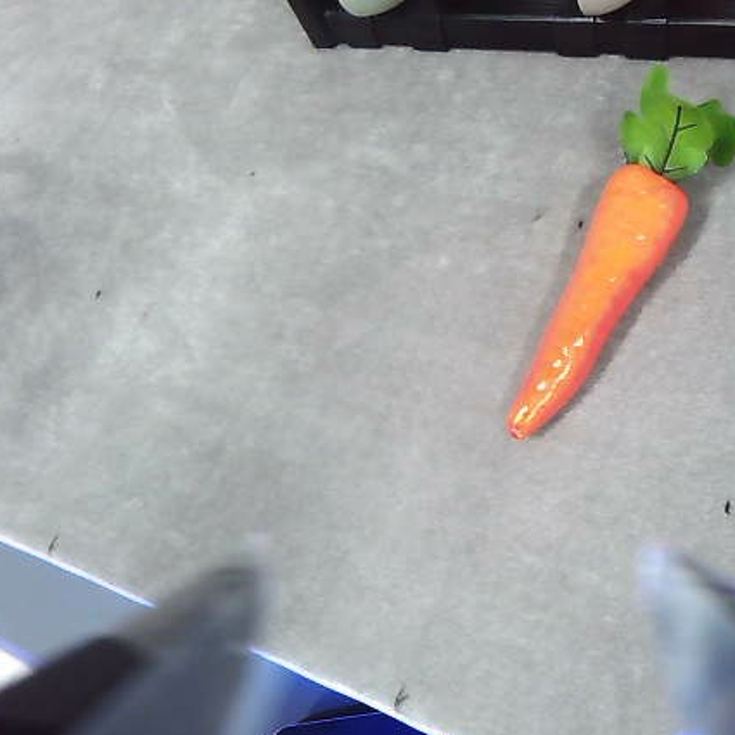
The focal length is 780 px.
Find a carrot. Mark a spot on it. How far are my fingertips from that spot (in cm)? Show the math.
Where the fingertips would meet: at (461, 563), depth ≈ 13.4 cm
Carrot: at (673, 137), depth ≈ 35.5 cm
Ahead = object depth − fingertip depth = 35.5 − 13.4 = 22.1 cm
Right of the fingertips ≈ 9.6 cm
Down from the fingertips ≈ -15.1 cm
Distance = √(ahead² + right² + down²) = √(22.1² + 9.6² + (-15.1)²) = 28.4 cm
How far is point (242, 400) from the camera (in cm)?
42.3
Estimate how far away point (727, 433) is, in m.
0.344
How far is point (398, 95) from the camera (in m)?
0.474
